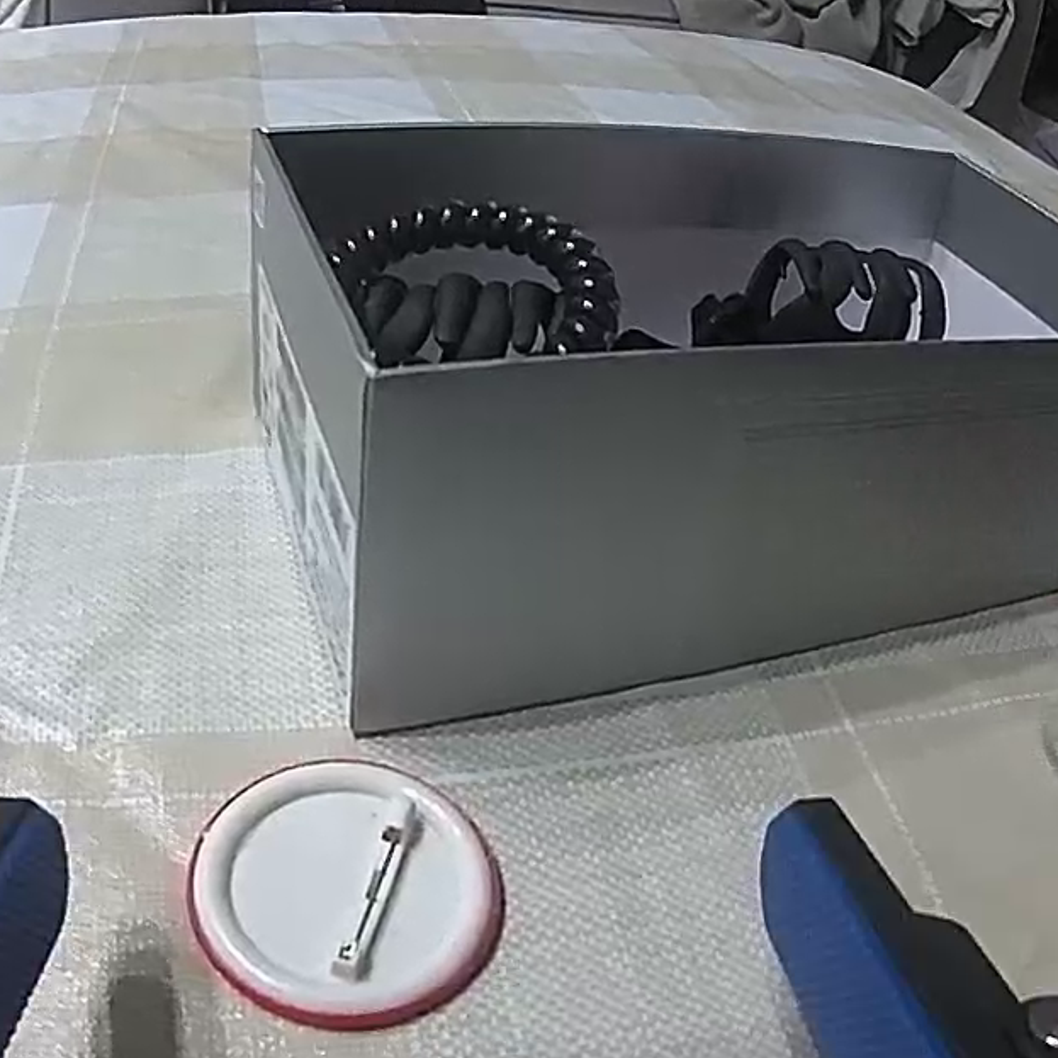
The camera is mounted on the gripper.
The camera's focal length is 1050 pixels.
Is the claim 'the round badge is not on the right side of the photo' correct? yes
Would panning the wrist camera slightly left bring the round badge nearer the image centre? yes
